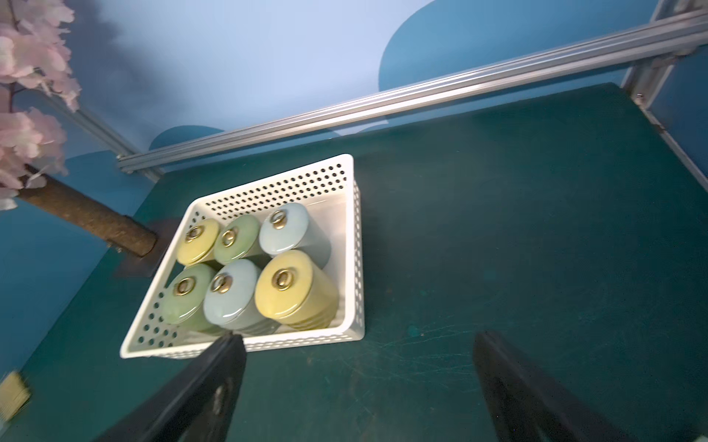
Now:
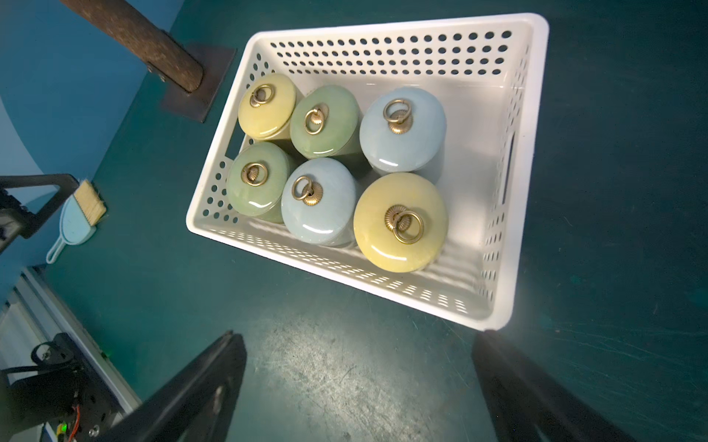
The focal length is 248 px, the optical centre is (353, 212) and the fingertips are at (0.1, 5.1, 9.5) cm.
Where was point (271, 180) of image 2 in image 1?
[196, 288]
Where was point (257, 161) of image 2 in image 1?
[187, 277]
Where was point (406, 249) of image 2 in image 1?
[285, 295]
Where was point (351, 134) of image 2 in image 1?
[254, 240]
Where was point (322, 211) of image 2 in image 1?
[232, 295]
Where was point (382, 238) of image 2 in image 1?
[270, 294]
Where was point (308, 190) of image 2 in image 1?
[221, 282]
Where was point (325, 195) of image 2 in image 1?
[233, 282]
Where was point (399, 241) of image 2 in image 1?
[280, 291]
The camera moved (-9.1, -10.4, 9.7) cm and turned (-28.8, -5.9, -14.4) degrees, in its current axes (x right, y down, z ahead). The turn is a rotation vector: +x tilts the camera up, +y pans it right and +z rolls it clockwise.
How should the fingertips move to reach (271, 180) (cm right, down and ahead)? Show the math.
Same point in image 1: (196, 288)
Lens distortion: small, but non-square pixels can throw off triangulation
Depth ≈ 25.9 cm
Right of the camera ≈ -8.6 cm
Down from the camera ≈ -3.1 cm
Offset = (right, down, depth) − fingertips = (-8.6, -3.1, 25.9) − (0.1, 5.1, 9.5) = (-8.7, -8.2, 16.4) cm
If I closed now, would that point be between the fingertips? no
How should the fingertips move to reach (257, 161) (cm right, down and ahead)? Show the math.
Same point in image 1: (187, 277)
Lens distortion: small, but non-square pixels can throw off triangulation
Depth ≈ 26.5 cm
Right of the camera ≈ -10.2 cm
Down from the camera ≈ -5.1 cm
Offset = (right, down, depth) − fingertips = (-10.2, -5.1, 26.5) − (0.1, 5.1, 9.5) = (-10.3, -10.2, 17.0) cm
If I closed now, would that point be between the fingertips? no
